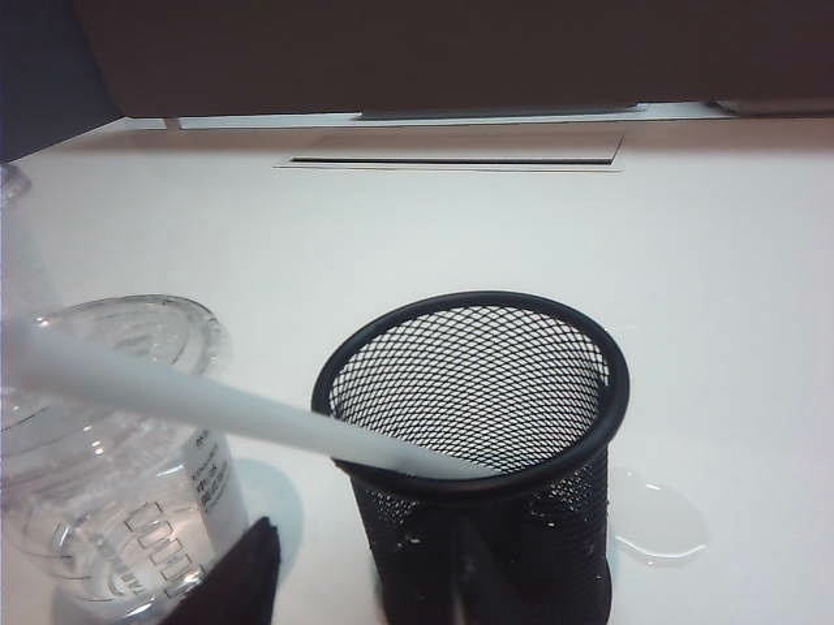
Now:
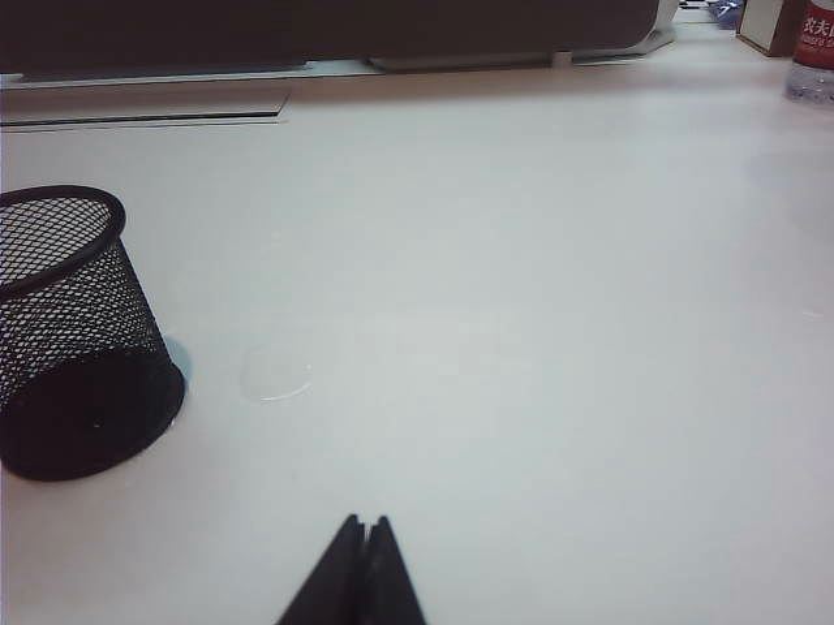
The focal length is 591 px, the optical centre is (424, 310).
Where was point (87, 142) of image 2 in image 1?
[420, 186]
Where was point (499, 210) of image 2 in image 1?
out of view
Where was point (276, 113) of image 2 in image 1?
[610, 161]
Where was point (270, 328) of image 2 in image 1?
[639, 458]
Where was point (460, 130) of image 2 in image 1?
out of view
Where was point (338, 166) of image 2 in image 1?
[698, 234]
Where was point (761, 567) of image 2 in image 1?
out of view
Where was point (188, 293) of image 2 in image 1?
hidden
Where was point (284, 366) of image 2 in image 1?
[668, 526]
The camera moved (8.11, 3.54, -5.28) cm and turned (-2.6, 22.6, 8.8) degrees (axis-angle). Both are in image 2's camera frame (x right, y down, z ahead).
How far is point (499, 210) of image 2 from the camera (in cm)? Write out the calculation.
Same point in image 1: out of view, so can't triangulate
Depth ≈ 43.9 cm
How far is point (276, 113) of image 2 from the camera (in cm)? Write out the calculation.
Same point in image 1: (610, 161)
Lens distortion: small
Without the rotation = (610, 161) rotated by (2.6, -22.6, -8.8) degrees = (346, 129)
Shift in x = 346 - 276 = 70 px
Pixels from centre = 346 - 424 = -78 px
Depth = (focal length × move right - pixels from centre × move ahead) / shift = (591 × 8.11 - (-78) × (-5.28)) / 70 = (4793.01 - 411.84) / 70 = 4381.17 / 70 = 62.6 cm
